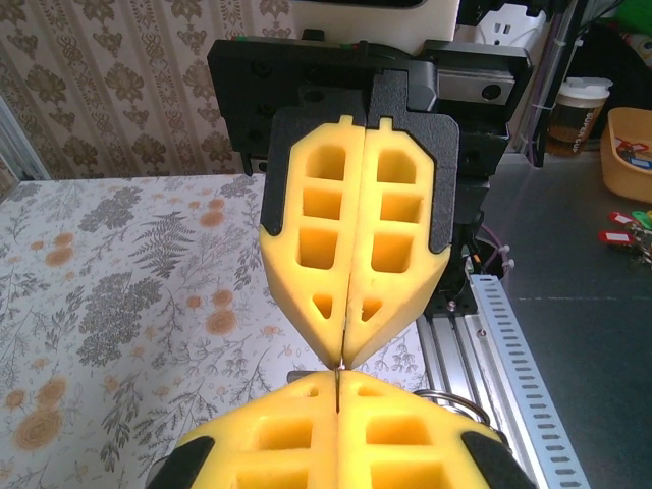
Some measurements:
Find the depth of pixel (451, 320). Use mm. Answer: 522
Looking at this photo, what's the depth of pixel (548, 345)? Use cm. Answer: 48.8
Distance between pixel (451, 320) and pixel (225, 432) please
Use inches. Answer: 19.4
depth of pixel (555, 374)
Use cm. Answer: 46.1
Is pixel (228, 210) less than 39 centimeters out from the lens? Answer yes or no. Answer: no
